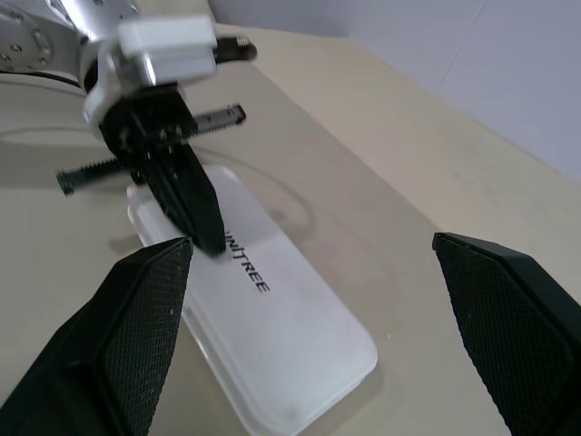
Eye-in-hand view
Operator: Camera-to-point (366,363) range?
Robot: 21.9 centimetres
Operator: What's the range from the camera to point (197,251)?
Robot: 23.4 centimetres
Operator: Compare the depth of point (516,293) and point (394,190). Which is farther?
Robot: Point (394,190)
